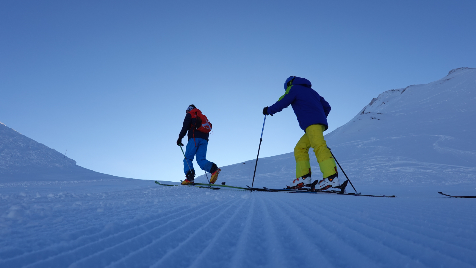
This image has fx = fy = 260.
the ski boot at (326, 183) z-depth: 3.7 m
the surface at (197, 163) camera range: 5.7 m
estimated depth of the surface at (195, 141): 5.7 m
